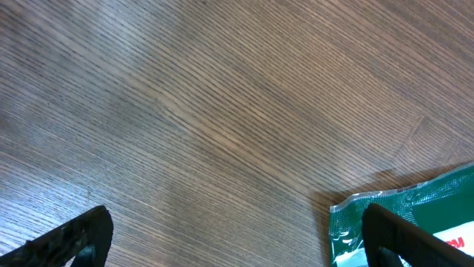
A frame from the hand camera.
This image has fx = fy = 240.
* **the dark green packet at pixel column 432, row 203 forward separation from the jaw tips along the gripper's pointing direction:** 6.3 cm.
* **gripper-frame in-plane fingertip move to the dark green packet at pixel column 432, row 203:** Right by 14.3 cm; down by 5.0 cm.
